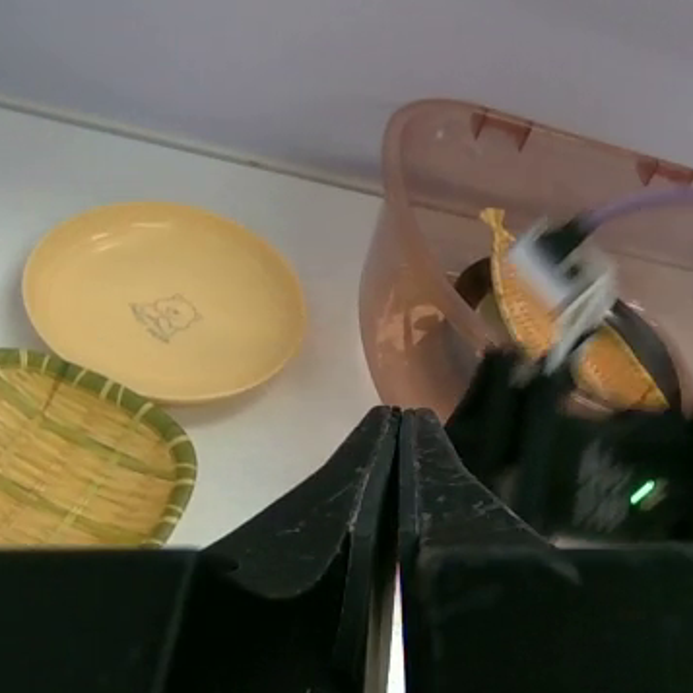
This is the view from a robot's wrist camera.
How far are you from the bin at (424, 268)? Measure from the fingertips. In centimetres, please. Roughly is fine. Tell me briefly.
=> The straight-line distance between the gripper tips and the bin at (424, 268) is 33 cm.
